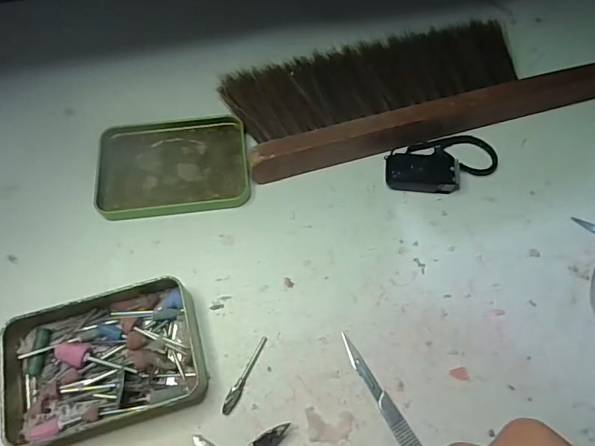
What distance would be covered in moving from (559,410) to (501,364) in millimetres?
36

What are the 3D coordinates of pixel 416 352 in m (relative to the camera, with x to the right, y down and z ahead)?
(0.068, 0.074, 0.249)

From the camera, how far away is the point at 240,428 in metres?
0.232

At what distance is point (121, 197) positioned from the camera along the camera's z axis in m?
0.288

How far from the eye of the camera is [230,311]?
25.9 cm

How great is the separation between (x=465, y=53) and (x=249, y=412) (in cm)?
28.4

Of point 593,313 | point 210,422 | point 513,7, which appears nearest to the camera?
point 210,422

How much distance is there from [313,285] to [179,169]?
122mm

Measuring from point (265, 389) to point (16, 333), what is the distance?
13.9 centimetres

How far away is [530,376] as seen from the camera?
24.3 centimetres

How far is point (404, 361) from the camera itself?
0.246 meters

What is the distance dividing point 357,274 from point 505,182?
0.125 m

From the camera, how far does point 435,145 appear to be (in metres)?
0.301

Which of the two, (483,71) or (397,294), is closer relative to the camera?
(397,294)

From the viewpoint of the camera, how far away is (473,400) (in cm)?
23.8

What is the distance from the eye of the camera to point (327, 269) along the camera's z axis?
10.61 inches

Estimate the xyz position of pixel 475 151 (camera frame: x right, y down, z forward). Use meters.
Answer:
(0.124, -0.050, 0.304)

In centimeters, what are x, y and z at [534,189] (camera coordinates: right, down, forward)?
(16.2, -2.3, 29.6)

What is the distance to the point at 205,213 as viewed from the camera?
0.283 m

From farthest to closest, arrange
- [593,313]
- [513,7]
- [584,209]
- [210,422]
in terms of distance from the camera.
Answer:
[513,7]
[584,209]
[593,313]
[210,422]

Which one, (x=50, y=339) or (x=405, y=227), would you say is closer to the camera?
(x=50, y=339)

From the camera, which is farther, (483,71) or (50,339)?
(483,71)

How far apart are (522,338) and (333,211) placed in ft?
0.441
